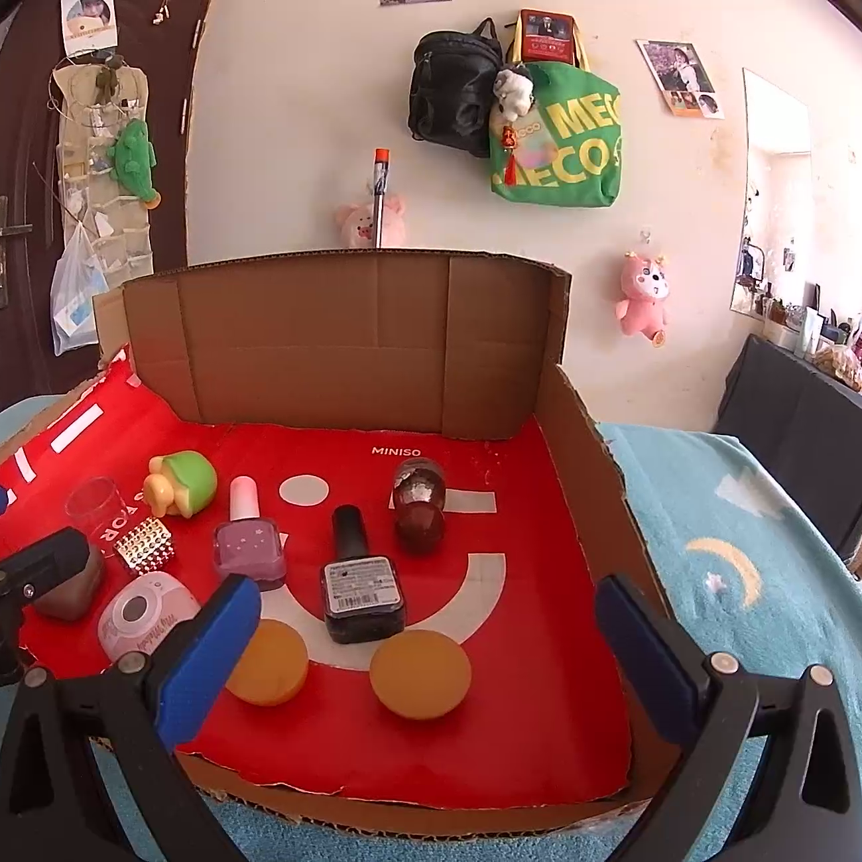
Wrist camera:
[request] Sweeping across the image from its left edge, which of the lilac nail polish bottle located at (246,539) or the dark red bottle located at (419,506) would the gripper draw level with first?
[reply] The lilac nail polish bottle.
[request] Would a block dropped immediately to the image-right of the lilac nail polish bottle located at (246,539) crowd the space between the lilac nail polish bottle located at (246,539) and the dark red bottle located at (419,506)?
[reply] Yes.
